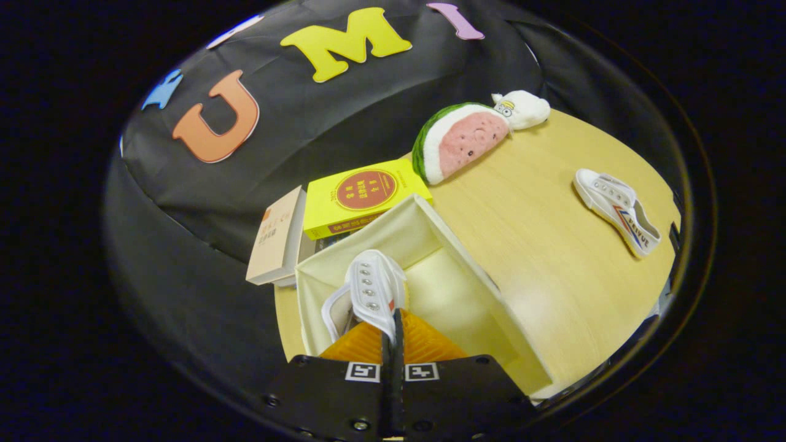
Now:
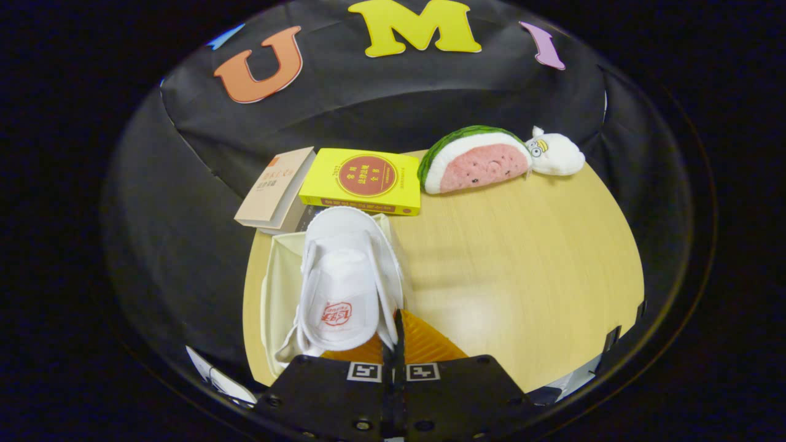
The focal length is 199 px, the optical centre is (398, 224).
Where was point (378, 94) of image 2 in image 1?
[341, 117]
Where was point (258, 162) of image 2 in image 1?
[251, 224]
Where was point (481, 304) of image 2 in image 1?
[548, 261]
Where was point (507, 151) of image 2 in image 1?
[484, 117]
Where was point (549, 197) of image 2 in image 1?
[541, 144]
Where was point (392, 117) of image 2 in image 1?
[363, 134]
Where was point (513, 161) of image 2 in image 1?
[493, 124]
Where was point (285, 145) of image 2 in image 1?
[272, 195]
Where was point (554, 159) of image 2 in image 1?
[525, 112]
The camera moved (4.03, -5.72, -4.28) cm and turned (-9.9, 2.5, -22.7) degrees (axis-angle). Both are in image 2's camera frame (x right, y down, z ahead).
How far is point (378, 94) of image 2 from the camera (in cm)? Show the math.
Same point in image 1: (341, 117)
Lens distortion: too large to triangulate
Estimated depth: about 47.8 cm
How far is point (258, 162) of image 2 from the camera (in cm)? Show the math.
Same point in image 1: (251, 224)
Lens distortion: too large to triangulate
Estimated depth: about 59.3 cm
